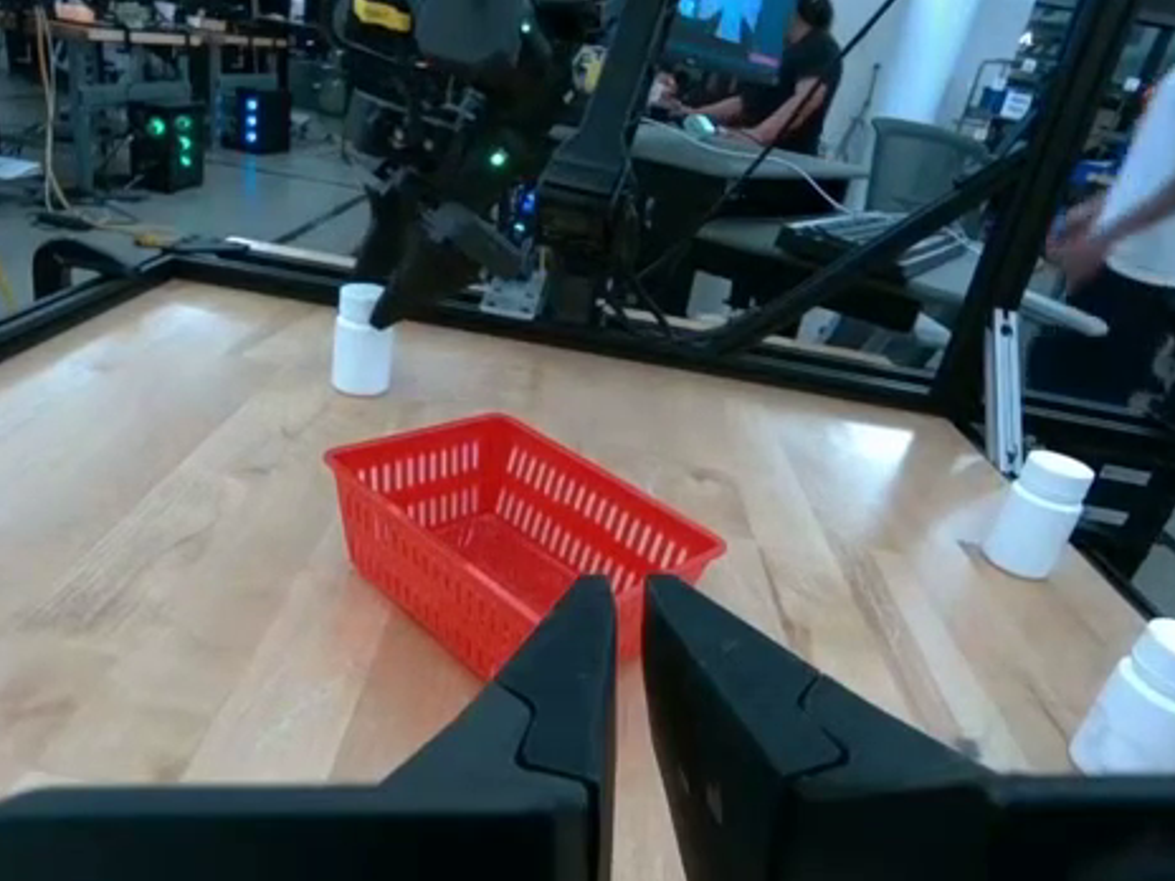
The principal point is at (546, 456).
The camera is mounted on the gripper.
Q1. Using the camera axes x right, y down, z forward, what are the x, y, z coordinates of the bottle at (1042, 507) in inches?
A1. [11.5, 1.2, 18.9]

